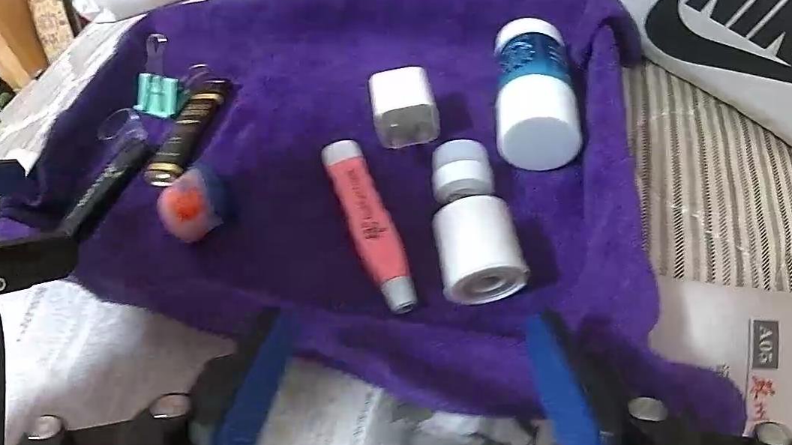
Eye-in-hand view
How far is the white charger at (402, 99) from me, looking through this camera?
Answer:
20.9 cm.
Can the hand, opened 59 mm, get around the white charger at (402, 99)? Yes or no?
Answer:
Yes.
